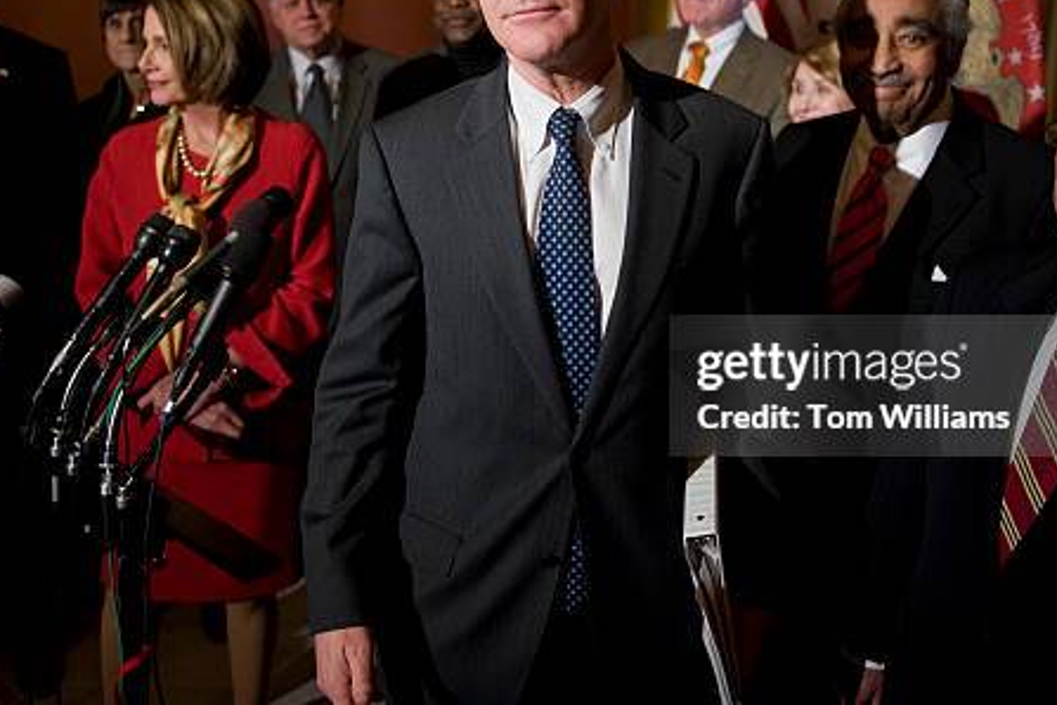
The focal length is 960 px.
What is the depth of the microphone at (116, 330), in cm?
127.8
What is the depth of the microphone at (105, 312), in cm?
130.3
